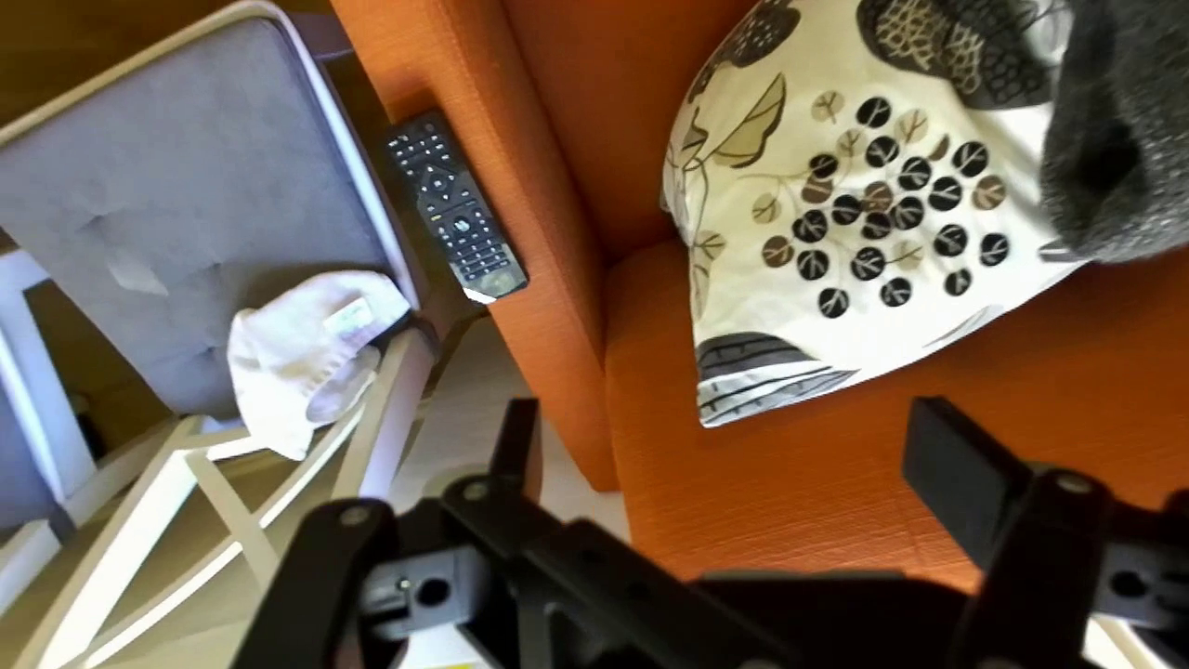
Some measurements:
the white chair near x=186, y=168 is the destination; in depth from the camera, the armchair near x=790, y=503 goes farther
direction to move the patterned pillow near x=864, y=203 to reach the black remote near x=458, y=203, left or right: left
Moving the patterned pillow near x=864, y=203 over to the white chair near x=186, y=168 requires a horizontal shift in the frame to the left.
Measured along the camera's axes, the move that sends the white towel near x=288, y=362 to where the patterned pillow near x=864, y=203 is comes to 515 millimetres to the right, 112 millimetres up and 333 millimetres back.
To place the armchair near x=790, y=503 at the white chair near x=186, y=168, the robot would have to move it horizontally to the left in the image.
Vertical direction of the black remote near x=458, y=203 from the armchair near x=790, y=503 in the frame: up
